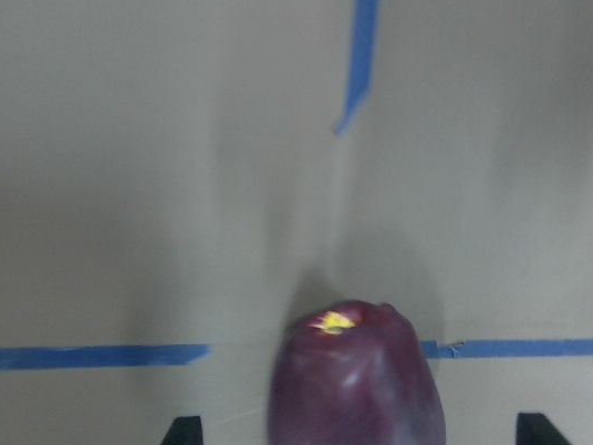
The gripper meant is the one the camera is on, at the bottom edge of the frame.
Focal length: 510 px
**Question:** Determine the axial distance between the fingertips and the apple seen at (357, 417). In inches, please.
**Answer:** The forward distance from the fingertips along the approach axis to the apple seen at (357, 417) is 0.7 inches.

